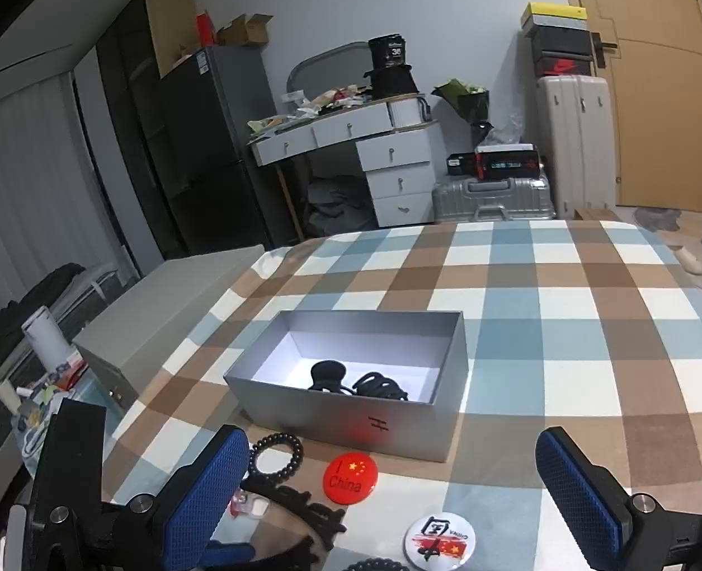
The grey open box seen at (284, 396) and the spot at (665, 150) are 2197 mm apart.
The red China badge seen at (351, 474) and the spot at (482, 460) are 94 mm apart.
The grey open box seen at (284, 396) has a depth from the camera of 244 mm.
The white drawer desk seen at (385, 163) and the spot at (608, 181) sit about 1015 mm from each other.
